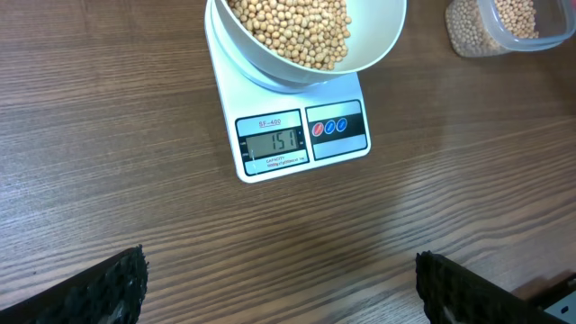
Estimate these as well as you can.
Left or right: which way must the jaws travel to line up with the bowl @ (379, 14)? right
find the forward offset of the bowl @ (379, 14) from the fingertips along the approach axis
[millimeters] about 234 millimeters
As viewed from the wrist camera, by how much is the bowl @ (379, 14) above or below the gripper's line (millimeters)? up by 77 millimeters
Could you estimate how far the scale @ (297, 125) is from the camera (millimeters)? about 293 millimeters
